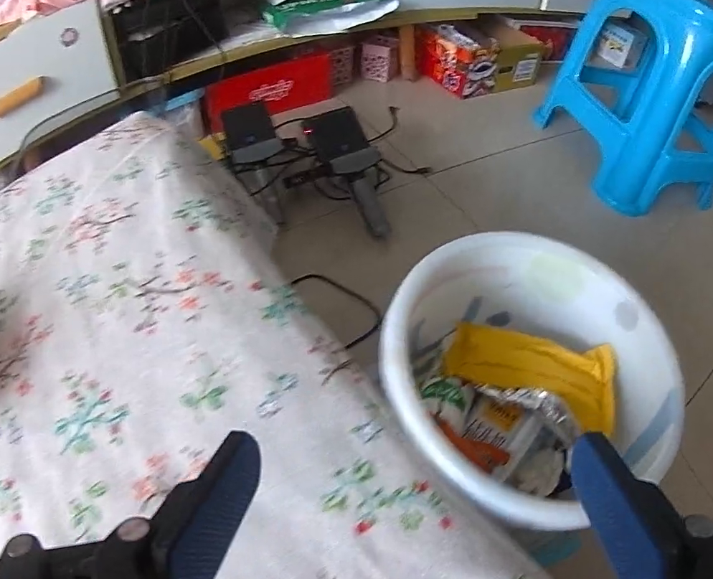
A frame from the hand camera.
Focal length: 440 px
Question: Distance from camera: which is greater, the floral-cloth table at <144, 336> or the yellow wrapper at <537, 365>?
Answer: yellow wrapper

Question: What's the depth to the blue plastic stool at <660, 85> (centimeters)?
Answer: 58.5

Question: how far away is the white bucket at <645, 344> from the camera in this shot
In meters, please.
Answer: 0.245

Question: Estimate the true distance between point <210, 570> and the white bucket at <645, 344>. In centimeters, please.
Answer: 28.2

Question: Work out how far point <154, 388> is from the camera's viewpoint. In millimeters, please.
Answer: 202

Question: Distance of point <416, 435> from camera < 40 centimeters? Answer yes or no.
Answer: Yes

